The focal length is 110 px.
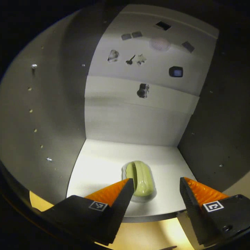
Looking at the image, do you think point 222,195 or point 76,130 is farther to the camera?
point 76,130

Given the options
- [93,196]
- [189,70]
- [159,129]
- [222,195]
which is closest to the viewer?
[222,195]

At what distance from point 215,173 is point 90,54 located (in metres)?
0.467

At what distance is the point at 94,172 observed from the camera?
0.859 ft

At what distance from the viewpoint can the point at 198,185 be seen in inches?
3.54

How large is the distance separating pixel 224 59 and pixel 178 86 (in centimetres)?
18.2

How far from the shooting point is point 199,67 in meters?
0.242

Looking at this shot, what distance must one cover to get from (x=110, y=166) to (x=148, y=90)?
261 millimetres

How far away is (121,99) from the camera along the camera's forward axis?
12.39 inches

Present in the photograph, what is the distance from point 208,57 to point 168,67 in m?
0.151

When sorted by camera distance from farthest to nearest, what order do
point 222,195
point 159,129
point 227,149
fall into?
point 159,129, point 227,149, point 222,195

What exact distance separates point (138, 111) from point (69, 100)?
20.1 centimetres

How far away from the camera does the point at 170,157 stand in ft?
1.095

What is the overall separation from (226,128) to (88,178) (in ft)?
1.173

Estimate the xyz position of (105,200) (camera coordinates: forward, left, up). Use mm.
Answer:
(89, 27, -85)

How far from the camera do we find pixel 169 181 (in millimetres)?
243

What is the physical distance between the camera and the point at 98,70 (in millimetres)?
276

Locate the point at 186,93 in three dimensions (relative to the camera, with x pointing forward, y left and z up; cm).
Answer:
(28.9, -18.4, 11.2)

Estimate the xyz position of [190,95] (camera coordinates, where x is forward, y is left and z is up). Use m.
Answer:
(0.290, -0.200, 0.107)

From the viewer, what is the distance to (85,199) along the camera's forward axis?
0.080 meters

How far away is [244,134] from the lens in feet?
0.383

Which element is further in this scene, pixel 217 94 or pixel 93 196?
pixel 217 94
